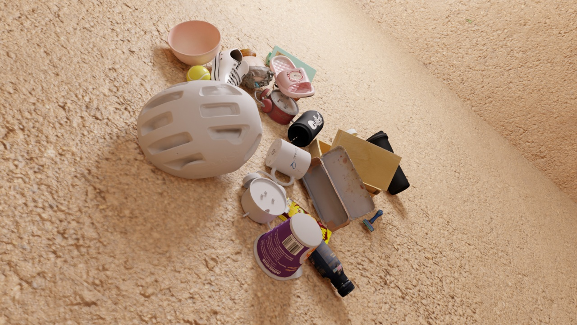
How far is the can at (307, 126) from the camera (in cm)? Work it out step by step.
Opposite edges: (319, 112), (292, 143)
Real span across the line of sight: about 13.1 cm
Apparent span = sqrt((319 - 292)^2 + (143 - 112)^2) = 41 px
Focal length: about 410 px
Depth = focal length * real span / apparent span = 410 * 13.1 / 41 = 131.0 cm
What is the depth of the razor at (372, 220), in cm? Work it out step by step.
Opposite edges: (364, 225), (382, 211)
Real span across the line of sight: about 7.0 cm
Apparent span = sqrt((382 - 364)^2 + (225 - 211)^2) = 23 px
Depth = focal length * real span / apparent span = 410 * 7.0 / 23 = 124.8 cm
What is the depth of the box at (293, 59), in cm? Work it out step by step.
Opposite edges: (268, 53), (316, 72)
Real span across the line of sight: about 18.9 cm
Apparent span = sqrt((316 - 268)^2 + (72 - 53)^2) = 52 px
Depth = focal length * real span / apparent span = 410 * 18.9 / 52 = 149.0 cm
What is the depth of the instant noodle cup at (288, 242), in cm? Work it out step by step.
Opposite edges: (260, 267), (320, 230)
Real span across the line of sight: about 15.7 cm
Apparent span = sqrt((320 - 260)^2 + (267 - 230)^2) = 70 px
Depth = focal length * real span / apparent span = 410 * 15.7 / 70 = 92.0 cm
